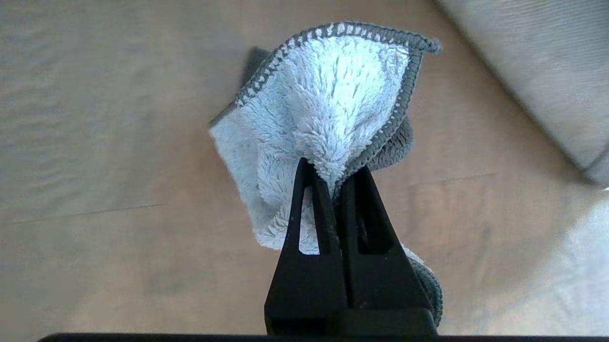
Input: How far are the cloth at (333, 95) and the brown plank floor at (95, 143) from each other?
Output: around 255 mm
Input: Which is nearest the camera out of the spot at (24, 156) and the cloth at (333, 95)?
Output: the cloth at (333, 95)
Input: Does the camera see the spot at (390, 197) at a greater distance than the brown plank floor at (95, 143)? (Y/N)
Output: Y
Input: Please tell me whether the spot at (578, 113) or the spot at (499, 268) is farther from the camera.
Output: the spot at (499, 268)
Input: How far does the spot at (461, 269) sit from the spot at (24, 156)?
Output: around 460 mm
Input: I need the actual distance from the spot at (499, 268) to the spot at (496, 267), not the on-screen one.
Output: around 4 mm
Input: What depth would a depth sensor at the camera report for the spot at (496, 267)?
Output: around 396 mm
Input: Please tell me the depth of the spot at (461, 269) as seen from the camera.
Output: around 384 mm
